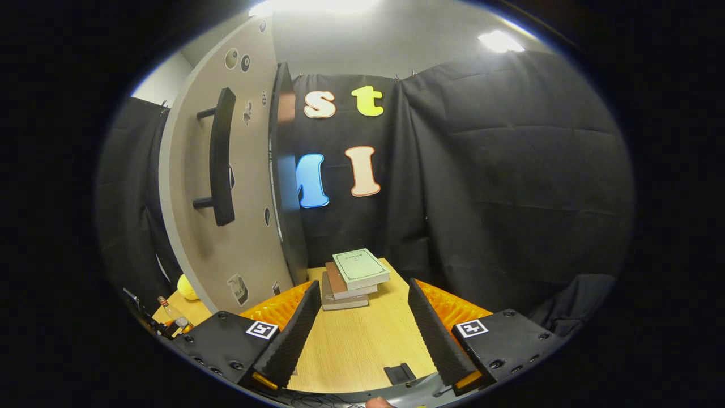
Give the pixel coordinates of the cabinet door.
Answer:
(226, 187)

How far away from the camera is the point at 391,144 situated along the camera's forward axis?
99.0 centimetres

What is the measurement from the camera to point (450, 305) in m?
0.096

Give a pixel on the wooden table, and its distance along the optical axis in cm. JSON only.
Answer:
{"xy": [363, 345], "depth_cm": 38.2}

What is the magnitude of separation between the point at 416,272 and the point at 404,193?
1.801ft

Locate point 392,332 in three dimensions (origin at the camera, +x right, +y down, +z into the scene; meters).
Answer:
(0.087, 0.435, 0.428)

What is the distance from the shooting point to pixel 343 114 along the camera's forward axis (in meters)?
0.908

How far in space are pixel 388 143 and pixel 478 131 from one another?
52.0 centimetres

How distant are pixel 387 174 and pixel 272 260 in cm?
81.4

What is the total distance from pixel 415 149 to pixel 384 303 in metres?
0.877

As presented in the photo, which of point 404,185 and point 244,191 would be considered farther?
point 404,185

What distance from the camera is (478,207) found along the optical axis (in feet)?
2.253

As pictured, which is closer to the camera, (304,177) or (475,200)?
(475,200)

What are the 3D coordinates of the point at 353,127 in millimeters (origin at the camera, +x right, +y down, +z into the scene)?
(-57, -514, 929)

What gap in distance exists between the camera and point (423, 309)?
10.4 centimetres

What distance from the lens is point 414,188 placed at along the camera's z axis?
96.0cm

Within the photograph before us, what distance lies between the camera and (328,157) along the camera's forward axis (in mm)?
902

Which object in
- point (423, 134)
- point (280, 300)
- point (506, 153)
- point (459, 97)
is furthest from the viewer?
point (423, 134)

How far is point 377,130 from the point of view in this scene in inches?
37.99
